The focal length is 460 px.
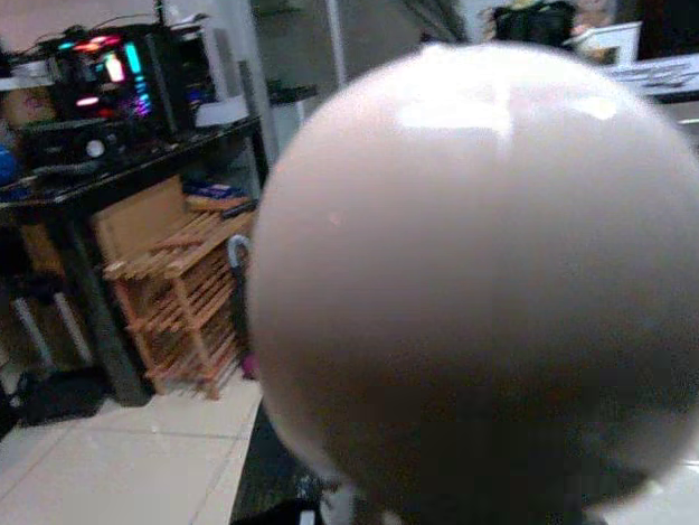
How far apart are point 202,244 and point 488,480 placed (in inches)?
49.82

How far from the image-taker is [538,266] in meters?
0.061

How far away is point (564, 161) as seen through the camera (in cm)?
6.6

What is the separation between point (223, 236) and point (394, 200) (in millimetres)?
1337

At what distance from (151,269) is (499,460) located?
48.25 inches

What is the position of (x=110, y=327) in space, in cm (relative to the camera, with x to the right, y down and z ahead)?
(-64.6, 17.5, 123.5)

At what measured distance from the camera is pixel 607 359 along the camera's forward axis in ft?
0.213

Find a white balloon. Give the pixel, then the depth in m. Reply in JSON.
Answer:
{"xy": [472, 273], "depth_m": 0.061}

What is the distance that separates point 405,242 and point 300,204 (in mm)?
20

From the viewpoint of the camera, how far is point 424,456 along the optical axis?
7.4 centimetres

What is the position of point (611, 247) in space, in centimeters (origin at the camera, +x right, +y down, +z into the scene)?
(3.7, -0.2, 6.4)

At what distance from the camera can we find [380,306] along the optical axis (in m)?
0.067

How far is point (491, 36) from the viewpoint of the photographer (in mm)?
1187

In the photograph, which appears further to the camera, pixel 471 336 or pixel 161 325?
pixel 161 325

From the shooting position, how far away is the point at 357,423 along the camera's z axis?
78 millimetres

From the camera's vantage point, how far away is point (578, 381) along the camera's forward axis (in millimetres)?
64
